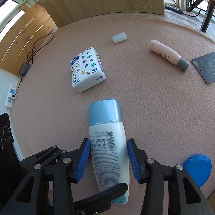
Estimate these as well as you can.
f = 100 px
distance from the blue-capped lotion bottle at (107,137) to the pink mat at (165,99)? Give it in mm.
86 millimetres
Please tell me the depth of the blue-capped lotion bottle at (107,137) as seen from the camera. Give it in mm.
Its depth is about 110 millimetres.
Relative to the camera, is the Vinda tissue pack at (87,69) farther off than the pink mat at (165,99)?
Yes
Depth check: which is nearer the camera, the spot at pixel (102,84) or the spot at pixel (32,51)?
The spot at pixel (102,84) is nearer the lens.
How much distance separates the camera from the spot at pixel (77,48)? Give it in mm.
Depth: 222 millimetres.
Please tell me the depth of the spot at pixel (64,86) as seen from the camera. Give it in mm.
I'd say 197 millimetres.
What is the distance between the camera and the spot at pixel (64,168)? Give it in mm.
The depth is 64 millimetres.
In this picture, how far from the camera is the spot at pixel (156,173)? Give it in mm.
59 millimetres.
